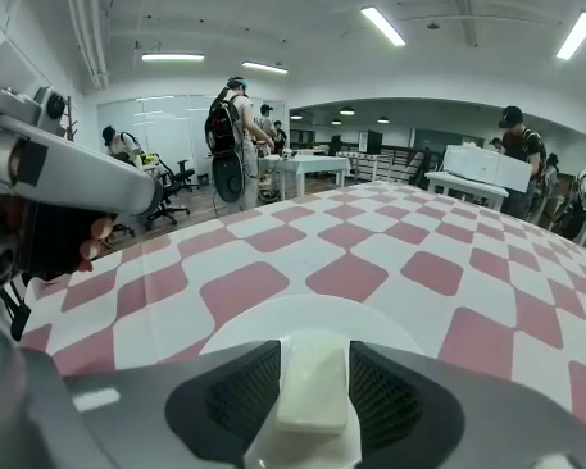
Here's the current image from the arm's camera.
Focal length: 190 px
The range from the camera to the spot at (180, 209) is 2.9 meters.
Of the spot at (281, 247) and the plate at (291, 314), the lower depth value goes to the plate at (291, 314).
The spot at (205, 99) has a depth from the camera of 4.3 meters.
